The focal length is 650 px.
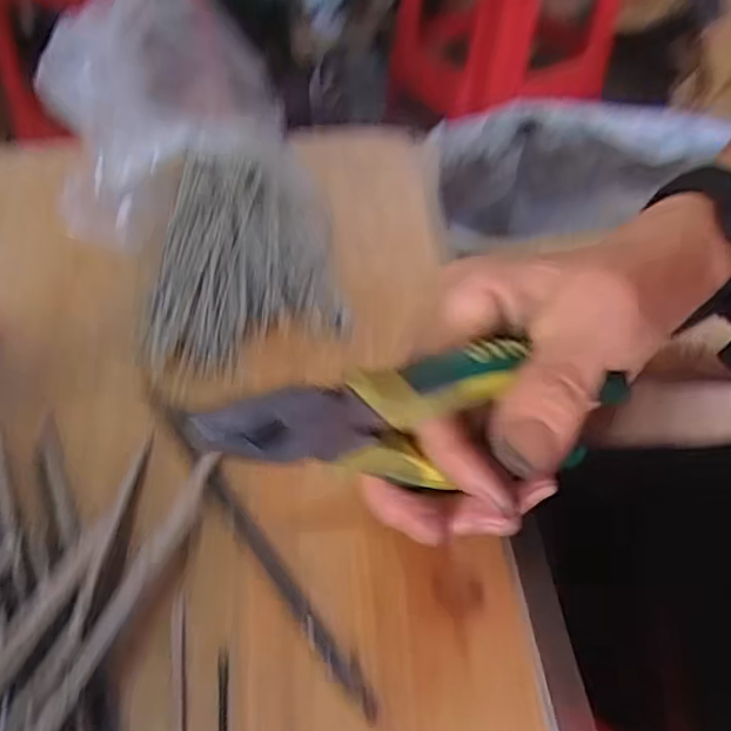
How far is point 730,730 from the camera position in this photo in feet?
1.208

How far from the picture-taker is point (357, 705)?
22.4 cm

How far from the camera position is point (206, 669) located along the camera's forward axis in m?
0.227

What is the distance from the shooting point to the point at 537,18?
152.2 cm

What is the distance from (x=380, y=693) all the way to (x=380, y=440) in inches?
4.04

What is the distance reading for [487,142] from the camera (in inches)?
28.06

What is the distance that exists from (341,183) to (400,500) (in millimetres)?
251

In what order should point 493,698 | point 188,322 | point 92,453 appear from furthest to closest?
point 188,322 → point 92,453 → point 493,698

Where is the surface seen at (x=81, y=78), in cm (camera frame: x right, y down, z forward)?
(-16.5, -16.4, 37.7)

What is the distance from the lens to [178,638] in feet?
0.748

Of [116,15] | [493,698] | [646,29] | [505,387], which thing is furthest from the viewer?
[646,29]

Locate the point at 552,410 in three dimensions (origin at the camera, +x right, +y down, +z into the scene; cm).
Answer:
(5.1, 1.4, 19.0)

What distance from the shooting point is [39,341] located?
31.7 cm

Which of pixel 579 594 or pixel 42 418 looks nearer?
pixel 42 418

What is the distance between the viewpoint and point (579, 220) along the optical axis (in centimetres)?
78.0

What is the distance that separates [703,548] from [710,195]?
21.2 cm

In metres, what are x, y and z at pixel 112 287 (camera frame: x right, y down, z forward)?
(-0.136, -0.041, 0.340)

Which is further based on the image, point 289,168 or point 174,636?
point 289,168

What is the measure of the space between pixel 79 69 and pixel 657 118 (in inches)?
19.81

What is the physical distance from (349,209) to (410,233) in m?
0.038

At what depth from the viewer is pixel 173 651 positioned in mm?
226

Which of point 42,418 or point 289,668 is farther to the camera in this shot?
point 42,418

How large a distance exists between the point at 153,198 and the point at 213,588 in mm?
208
